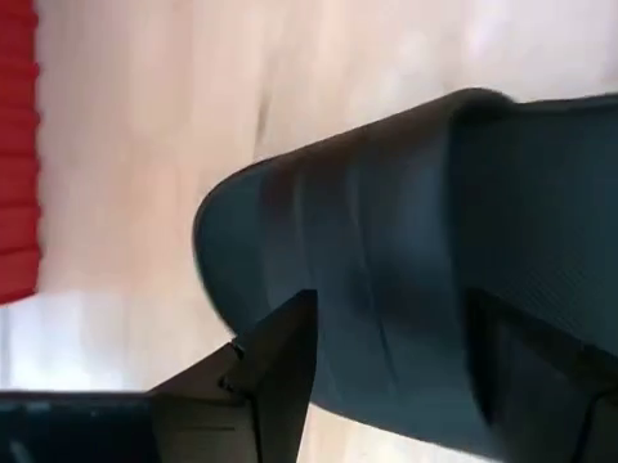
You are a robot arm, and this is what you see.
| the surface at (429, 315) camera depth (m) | 0.104 |
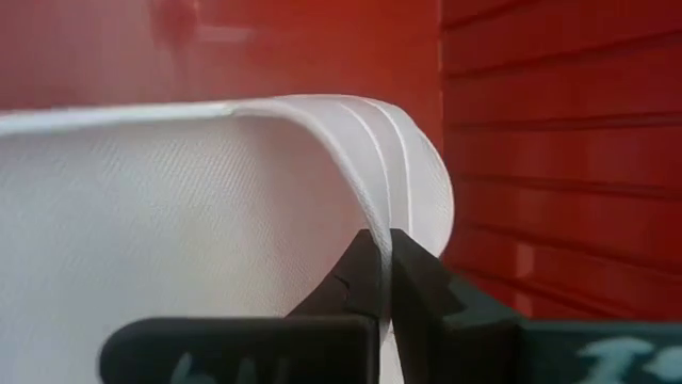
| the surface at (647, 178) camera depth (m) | 0.158 |
